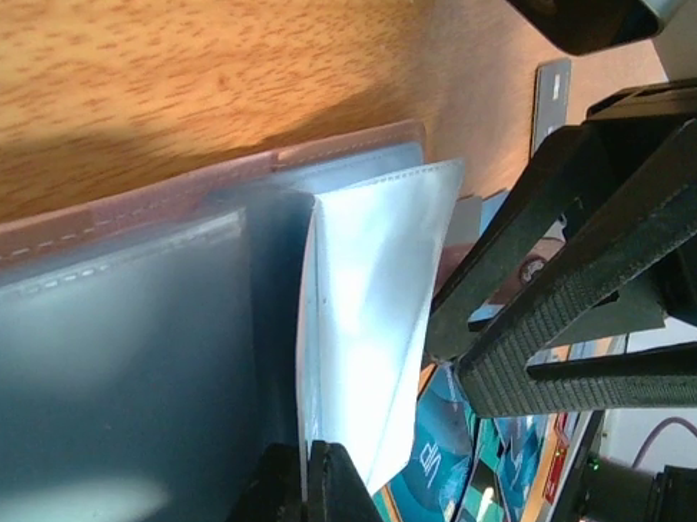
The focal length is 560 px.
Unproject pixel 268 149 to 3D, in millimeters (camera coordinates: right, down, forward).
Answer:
(-15, -21, 105)

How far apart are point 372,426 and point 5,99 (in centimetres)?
10.9

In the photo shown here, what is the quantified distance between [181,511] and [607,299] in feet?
0.44

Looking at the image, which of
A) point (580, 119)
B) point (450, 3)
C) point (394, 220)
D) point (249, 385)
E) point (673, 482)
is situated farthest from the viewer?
point (673, 482)

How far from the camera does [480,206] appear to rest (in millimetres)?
208

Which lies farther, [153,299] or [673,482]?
[673,482]

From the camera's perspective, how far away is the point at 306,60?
4.39 inches

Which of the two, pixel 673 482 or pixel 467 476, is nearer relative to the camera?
pixel 467 476

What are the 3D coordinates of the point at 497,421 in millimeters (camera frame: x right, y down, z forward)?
(68, 74, 261)

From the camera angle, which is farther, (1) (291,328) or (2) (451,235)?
(2) (451,235)

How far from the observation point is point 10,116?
0.211 ft

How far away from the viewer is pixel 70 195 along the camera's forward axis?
73 mm

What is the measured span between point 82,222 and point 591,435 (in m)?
0.62

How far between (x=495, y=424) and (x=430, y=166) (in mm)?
163

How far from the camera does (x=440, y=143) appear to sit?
0.17 m

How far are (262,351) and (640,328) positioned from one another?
126 mm

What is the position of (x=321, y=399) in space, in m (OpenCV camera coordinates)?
(-0.006, 0.029, 0.117)

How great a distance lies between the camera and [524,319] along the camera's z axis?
0.13 metres

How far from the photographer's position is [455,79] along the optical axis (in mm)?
173

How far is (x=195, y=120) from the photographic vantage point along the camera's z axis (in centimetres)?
8.9

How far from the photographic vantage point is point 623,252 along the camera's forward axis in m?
0.12

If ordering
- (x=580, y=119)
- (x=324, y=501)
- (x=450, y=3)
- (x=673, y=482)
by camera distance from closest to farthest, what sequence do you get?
(x=324, y=501), (x=450, y=3), (x=580, y=119), (x=673, y=482)

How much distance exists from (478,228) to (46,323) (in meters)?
0.17
